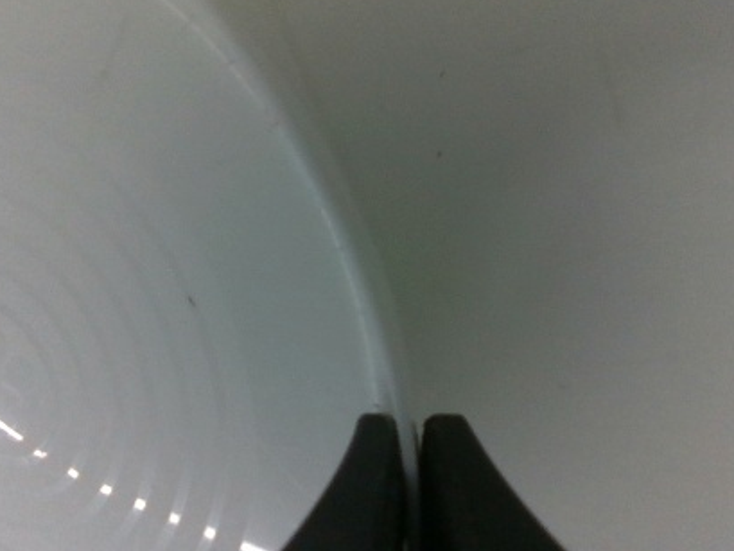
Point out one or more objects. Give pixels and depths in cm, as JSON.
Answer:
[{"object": "white bowl", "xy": [60, 271], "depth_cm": 15.1}]

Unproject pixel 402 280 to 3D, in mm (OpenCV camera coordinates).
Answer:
(7, 1, 164)

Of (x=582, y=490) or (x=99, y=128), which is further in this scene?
(x=582, y=490)

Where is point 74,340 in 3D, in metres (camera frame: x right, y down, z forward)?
(-0.055, 0.012, 0.153)

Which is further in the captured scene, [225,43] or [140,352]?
[225,43]

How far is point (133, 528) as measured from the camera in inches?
6.22

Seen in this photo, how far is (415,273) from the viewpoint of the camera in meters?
0.163

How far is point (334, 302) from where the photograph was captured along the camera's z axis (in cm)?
14.5

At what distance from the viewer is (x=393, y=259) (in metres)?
0.164

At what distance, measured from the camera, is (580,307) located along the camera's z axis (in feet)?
0.512

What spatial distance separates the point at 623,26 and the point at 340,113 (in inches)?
2.19

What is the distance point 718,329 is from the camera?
0.151 m

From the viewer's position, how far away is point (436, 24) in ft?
0.516

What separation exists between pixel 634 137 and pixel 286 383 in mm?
78

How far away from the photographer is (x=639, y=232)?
0.152m

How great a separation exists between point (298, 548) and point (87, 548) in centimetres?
9.9

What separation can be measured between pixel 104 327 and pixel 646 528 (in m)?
0.109
